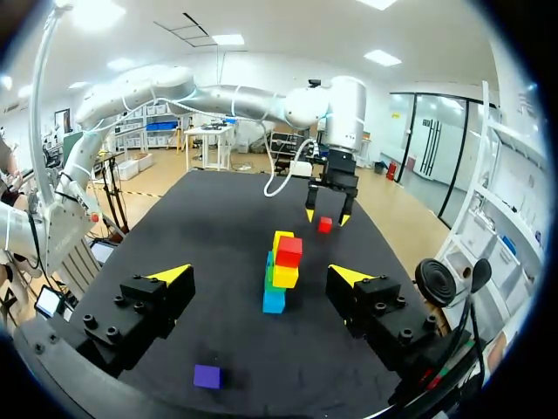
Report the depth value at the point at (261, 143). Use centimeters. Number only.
418.2
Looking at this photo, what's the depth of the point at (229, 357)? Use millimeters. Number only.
176
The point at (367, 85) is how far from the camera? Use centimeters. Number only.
346.1
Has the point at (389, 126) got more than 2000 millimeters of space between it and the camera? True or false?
True.
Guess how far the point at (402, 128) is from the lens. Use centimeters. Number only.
332.3
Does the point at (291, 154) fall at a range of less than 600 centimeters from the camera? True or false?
True.
